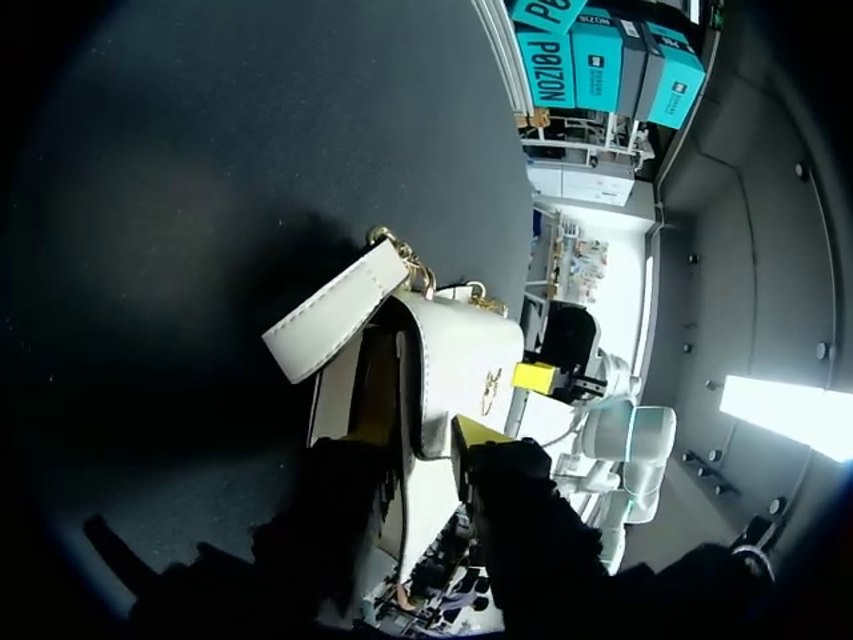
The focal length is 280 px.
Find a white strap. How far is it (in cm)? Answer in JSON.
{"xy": [333, 312], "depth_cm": 8.3}
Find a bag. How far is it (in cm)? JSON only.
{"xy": [459, 362], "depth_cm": 13.0}
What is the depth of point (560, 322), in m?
0.34
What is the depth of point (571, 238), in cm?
437.6
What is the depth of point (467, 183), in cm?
24.1
